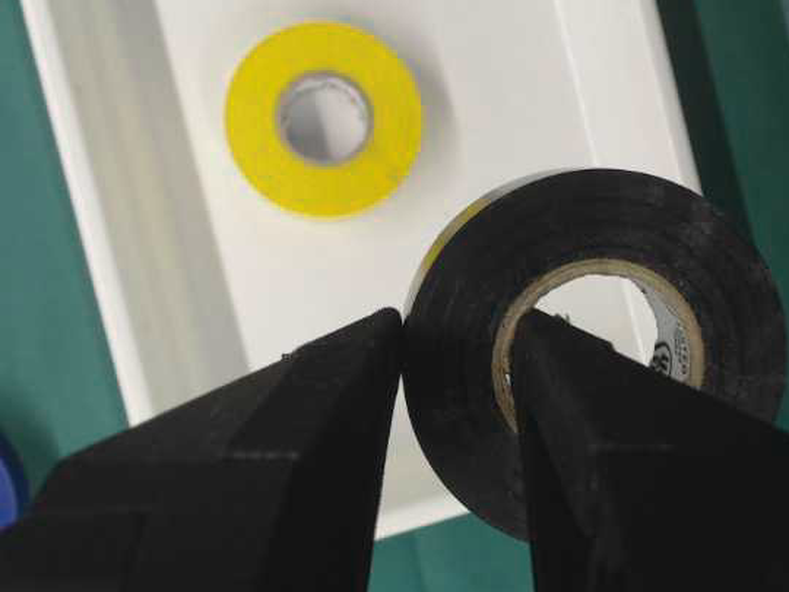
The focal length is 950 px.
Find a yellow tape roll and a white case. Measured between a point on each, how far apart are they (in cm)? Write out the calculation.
Yellow tape roll: pixel (323, 119), depth ≈ 36.7 cm
White case: pixel (176, 234), depth ≈ 36.3 cm
Offset across the image ≈ 7.2 cm
Depth offset = 36.7 - 36.3 = 0.4 cm
Distance = √(offset across the image² + depth offset²) = √(7.2² + 0.4²) = 7.2 cm
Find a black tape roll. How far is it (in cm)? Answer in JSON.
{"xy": [455, 335], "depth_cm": 15.0}
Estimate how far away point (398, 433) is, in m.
0.38
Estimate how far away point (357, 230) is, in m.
0.38
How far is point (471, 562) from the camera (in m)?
0.38
